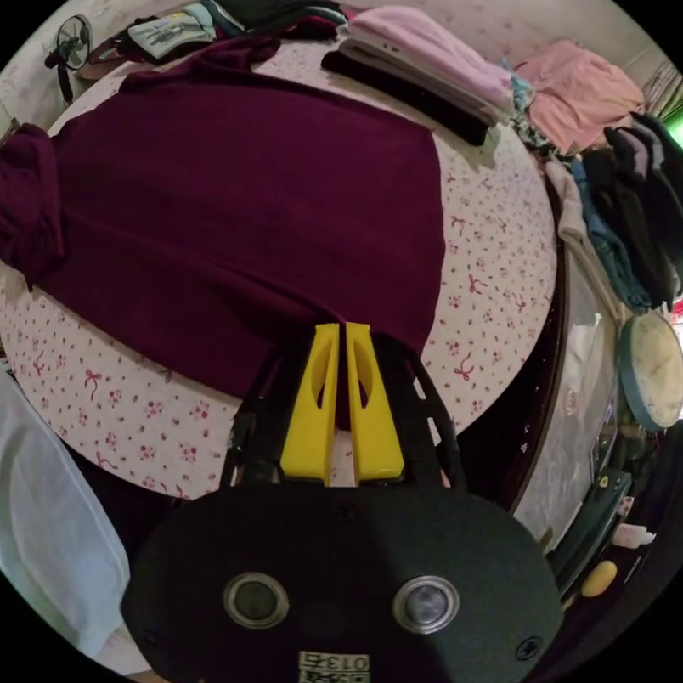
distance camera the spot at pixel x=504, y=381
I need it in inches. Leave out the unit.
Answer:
10.5
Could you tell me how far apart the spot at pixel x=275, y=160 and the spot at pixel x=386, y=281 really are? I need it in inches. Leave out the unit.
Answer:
7.8
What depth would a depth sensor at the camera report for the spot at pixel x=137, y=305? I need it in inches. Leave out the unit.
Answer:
7.1
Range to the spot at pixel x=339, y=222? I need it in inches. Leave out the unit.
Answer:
9.2
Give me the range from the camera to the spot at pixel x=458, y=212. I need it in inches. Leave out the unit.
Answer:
11.2
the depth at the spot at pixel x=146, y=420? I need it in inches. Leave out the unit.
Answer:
6.9
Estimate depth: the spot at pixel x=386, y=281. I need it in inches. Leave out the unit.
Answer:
9.3
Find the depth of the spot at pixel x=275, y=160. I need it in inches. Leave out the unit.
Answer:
8.9
